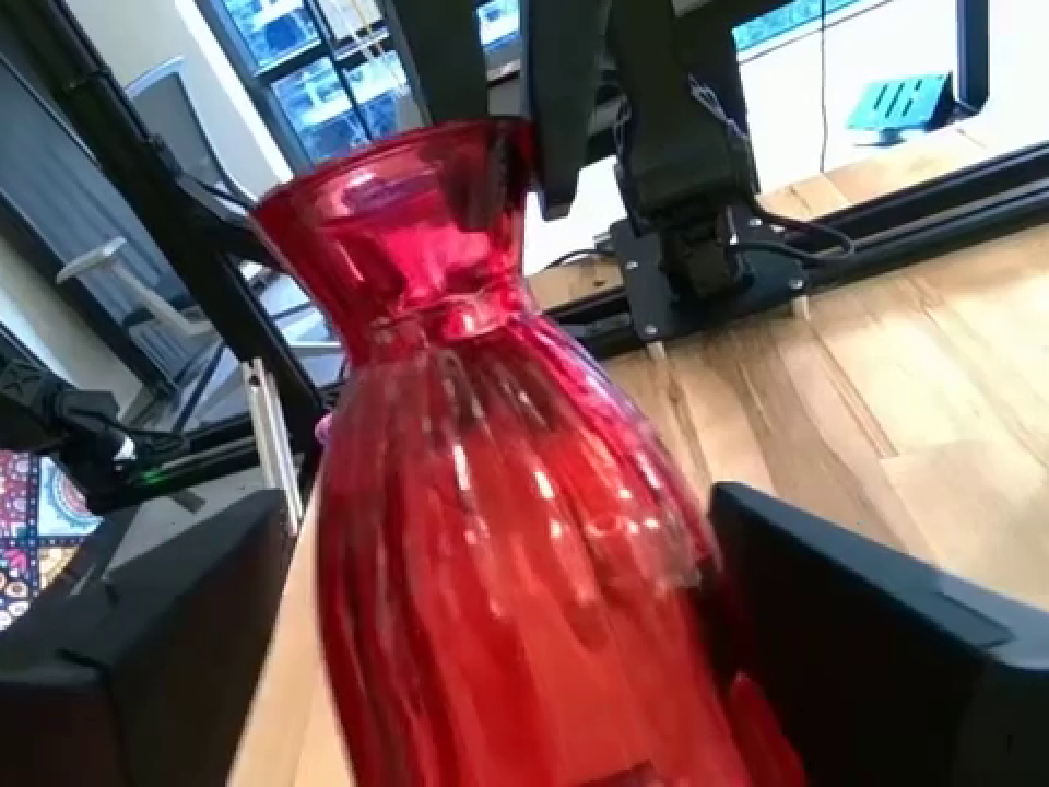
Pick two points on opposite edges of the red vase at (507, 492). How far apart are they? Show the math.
Actual size ~ 3.9 cm
Edges: (320, 563), (655, 437)
Size in the image = sqrt((655 - 320)**2 + (563 - 437)**2) = 358 px
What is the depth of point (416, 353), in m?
0.079
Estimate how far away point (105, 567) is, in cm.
224.2
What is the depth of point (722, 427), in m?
0.470
